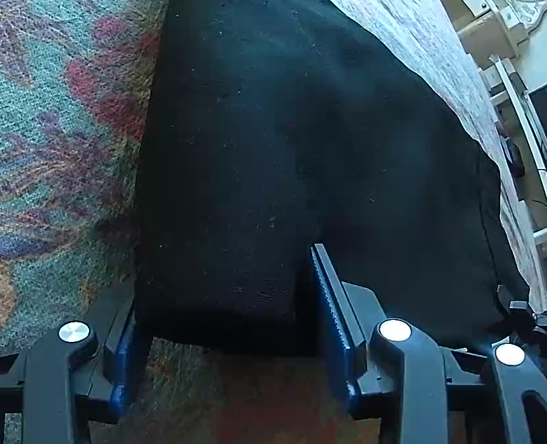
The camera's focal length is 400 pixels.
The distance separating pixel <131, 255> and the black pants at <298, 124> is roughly 3.1 inches.
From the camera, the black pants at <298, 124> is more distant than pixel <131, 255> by 1.0 inches.
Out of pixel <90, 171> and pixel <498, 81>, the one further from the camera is pixel <498, 81>.
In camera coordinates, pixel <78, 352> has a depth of 2.8 inches.
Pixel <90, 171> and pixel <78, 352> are 2.9 inches apart.
